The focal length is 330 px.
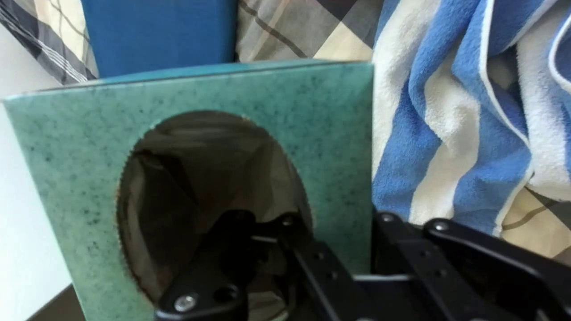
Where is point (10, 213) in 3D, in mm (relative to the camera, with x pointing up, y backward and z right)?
(-105, -670, -567)

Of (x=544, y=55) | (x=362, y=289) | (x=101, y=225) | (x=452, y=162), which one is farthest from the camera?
(x=452, y=162)

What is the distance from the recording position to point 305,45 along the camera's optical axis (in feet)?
1.531

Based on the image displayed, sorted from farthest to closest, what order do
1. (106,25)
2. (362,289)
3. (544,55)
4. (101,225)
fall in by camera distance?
1. (106,25)
2. (544,55)
3. (101,225)
4. (362,289)

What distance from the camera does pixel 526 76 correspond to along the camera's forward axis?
31.8cm

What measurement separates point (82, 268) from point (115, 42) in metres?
0.621

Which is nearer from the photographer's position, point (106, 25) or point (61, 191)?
point (61, 191)

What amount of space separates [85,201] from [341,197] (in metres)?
0.084

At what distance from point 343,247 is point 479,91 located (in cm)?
30.6

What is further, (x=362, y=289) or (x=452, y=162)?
(x=452, y=162)

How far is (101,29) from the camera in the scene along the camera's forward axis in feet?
2.022

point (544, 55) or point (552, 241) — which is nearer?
point (544, 55)

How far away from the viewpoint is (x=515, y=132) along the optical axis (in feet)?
1.093

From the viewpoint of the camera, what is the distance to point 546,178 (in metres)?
0.336

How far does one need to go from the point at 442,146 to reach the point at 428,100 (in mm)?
70

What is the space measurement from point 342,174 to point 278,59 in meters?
0.420

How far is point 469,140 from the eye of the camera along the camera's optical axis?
1.296 feet

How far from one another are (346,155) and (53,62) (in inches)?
35.43

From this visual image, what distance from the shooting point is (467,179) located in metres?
0.432

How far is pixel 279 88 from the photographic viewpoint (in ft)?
0.316

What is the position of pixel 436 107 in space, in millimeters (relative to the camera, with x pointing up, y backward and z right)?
(65, -386, 174)

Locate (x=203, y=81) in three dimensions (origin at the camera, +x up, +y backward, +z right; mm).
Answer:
(23, -94, -24)

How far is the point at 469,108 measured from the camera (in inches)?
14.53
